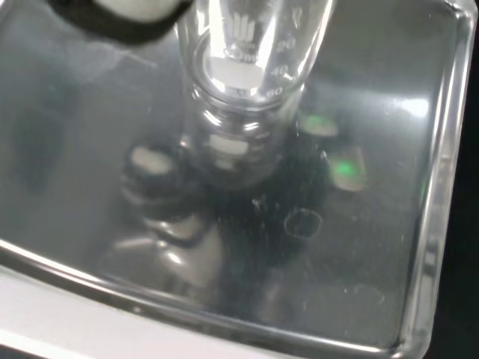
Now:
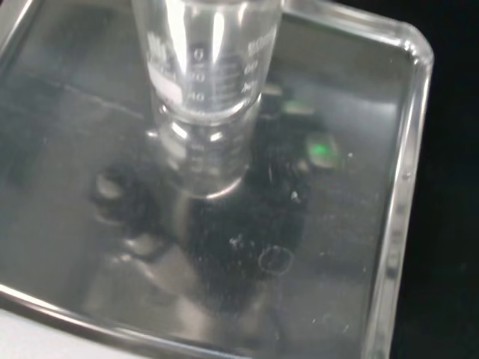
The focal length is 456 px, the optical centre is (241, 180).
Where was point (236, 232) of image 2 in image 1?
[260, 193]
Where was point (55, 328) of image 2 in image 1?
[61, 288]
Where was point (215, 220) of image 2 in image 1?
[236, 179]
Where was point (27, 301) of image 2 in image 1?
[31, 259]
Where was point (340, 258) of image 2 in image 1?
[375, 224]
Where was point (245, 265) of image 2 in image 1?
[269, 228]
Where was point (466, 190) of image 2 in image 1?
out of view
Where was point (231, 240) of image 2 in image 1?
[254, 201]
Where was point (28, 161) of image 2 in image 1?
[36, 112]
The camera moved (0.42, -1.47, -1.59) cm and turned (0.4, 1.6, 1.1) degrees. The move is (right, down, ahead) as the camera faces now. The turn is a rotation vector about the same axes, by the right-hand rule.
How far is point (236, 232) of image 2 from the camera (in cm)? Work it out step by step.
Same point in image 1: (260, 193)
Lens distortion: small
With the camera's turn undone = (260, 193) rotated by (-0.4, -1.6, -1.1) degrees = (248, 196)
Shift in y = 196 - 232 = -36 px
Pixels from centre = 196 - 180 = 16 px
Depth = (focal length * move down - pixels from centre * move ahead) / shift = (456 * (-1.47) - 16 * (-1.59)) / (-36) = (-670.32 - (-25.44)) / (-36) = -644.88 / (-36) = 17.9 cm
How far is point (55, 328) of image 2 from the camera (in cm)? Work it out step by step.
Same point in image 1: (61, 288)
Lens distortion: small
With the camera's turn undone = (61, 288) rotated by (-0.4, -1.6, -1.1) degrees = (48, 296)
Shift in y = 296 - 328 = -32 px
Pixels from centre = 296 - 180 = 116 px
Depth = (focal length * move down - pixels from centre * move ahead) / shift = (456 * (-1.47) - 116 * (-1.59)) / (-32) = (-670.32 - (-184.44)) / (-32) = -485.88 / (-32) = 15.2 cm
